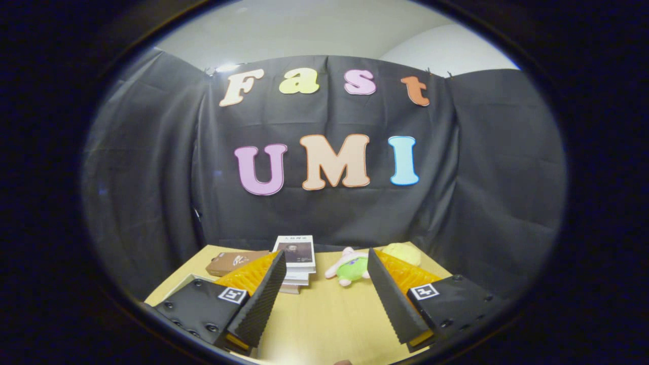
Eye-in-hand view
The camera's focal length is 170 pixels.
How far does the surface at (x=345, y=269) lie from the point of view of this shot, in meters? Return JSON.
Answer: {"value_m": 0.528}
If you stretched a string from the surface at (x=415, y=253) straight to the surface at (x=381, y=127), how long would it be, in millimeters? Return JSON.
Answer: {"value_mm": 761}
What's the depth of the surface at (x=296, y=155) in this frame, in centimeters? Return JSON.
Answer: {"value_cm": 87.7}
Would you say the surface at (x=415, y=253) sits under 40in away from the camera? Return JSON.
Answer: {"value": true}
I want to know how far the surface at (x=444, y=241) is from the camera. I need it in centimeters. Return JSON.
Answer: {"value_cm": 90.1}
